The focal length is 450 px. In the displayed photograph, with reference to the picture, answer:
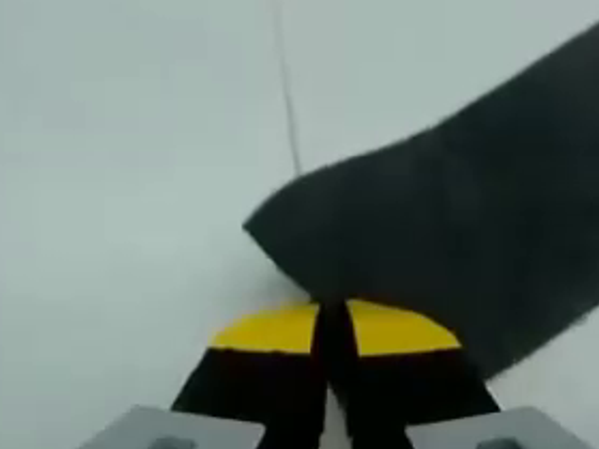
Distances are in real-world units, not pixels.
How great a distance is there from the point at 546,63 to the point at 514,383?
0.15 m

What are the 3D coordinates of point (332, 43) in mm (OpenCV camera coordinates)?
(15, -83, 197)

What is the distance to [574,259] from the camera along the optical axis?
0.493 feet

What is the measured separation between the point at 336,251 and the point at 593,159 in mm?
116

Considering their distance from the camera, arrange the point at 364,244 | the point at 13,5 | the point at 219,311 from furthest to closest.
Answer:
the point at 13,5 → the point at 219,311 → the point at 364,244

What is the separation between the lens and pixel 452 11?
0.20m

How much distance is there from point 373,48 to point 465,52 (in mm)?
45

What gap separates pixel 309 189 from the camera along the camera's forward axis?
5.45 inches

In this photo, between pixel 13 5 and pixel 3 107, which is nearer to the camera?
pixel 3 107

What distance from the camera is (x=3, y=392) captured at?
6.02 inches

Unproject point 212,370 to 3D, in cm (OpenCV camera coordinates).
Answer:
(-1.8, 3.1, 8.9)

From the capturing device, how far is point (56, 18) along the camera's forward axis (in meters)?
0.21

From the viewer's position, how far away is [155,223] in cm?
17.4

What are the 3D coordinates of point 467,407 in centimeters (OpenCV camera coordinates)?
(2.8, 3.4, 7.2)

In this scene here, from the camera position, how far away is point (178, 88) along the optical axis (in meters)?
0.19

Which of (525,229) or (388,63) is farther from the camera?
(388,63)

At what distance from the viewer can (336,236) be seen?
0.440 ft

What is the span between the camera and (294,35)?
200mm

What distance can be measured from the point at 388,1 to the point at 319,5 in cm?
3.5

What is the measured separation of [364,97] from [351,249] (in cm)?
8.3

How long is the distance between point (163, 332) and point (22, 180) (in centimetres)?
9.7

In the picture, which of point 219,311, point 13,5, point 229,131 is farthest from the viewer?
point 13,5

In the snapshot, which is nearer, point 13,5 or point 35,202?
point 35,202
